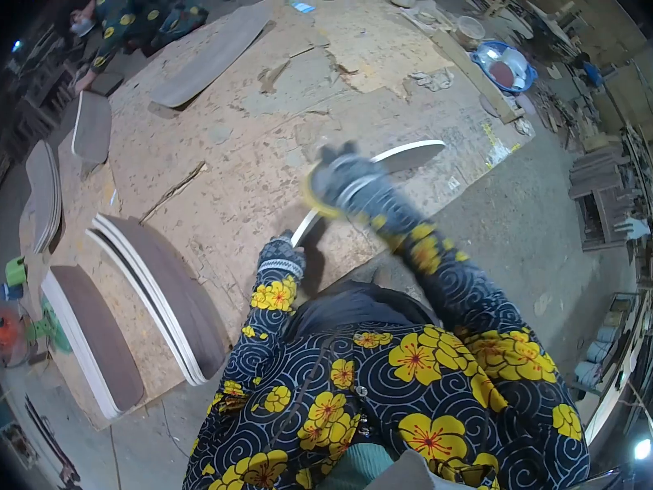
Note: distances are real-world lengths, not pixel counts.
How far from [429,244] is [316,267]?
0.370 m

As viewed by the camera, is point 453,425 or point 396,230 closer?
point 453,425

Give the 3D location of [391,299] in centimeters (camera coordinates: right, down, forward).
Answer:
(12.0, 9.9, 44.5)

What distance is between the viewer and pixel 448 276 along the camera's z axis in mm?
301

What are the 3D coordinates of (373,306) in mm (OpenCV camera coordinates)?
(79, 104, 409)

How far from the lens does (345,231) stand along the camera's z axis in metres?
0.645

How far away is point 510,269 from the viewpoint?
58.90 inches

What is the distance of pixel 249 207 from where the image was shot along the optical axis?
62.9 cm

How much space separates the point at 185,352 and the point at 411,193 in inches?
26.88

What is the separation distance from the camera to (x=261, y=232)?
2.063 ft

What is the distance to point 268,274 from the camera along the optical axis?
40.8cm

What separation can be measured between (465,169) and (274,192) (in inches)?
23.27

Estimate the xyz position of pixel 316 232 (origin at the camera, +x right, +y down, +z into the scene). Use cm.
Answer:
(-2.4, -3.2, 63.9)

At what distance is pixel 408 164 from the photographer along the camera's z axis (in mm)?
665

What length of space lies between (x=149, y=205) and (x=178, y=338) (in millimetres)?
416

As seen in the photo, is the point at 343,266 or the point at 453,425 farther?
the point at 343,266

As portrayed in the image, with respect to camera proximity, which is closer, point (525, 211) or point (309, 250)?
point (309, 250)

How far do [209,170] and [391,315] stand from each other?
59.0cm

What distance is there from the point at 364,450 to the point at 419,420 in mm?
54

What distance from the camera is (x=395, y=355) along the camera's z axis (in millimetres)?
247

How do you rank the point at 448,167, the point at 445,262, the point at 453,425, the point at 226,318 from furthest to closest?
the point at 448,167
the point at 226,318
the point at 445,262
the point at 453,425

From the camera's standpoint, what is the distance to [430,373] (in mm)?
209

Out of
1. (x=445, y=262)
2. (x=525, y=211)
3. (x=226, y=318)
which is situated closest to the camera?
(x=445, y=262)
